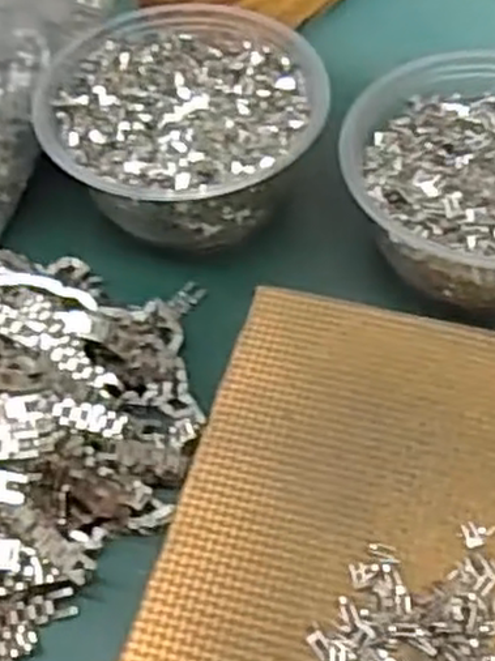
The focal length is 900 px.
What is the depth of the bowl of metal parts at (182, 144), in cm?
44.5
